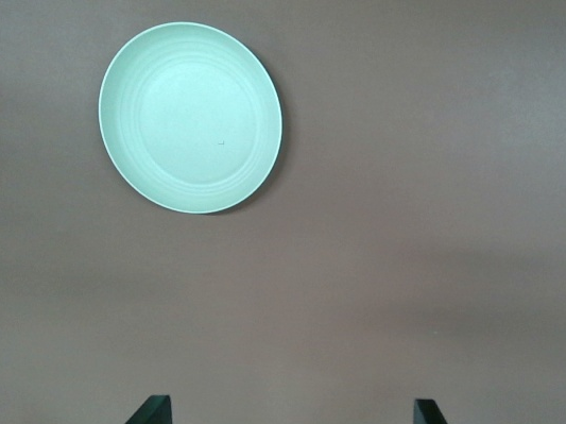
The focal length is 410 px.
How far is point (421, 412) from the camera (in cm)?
13.4
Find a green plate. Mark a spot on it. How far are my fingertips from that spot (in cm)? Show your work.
Where the fingertips would meet: at (296, 406), depth: about 16.4 cm
Green plate: at (191, 119), depth: about 52.6 cm
Forward = object depth - fingertip depth = 52.6 - 16.4 = 36.2 cm
Right of the fingertips: about -15.9 cm
Down from the fingertips: about -23.6 cm
Distance = sqrt(forward^2 + right^2 + down^2) = sqrt(36.2^2 + (-15.9)^2 + (-23.6)^2) = 46.0 cm
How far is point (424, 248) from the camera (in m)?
0.570
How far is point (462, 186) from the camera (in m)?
0.548
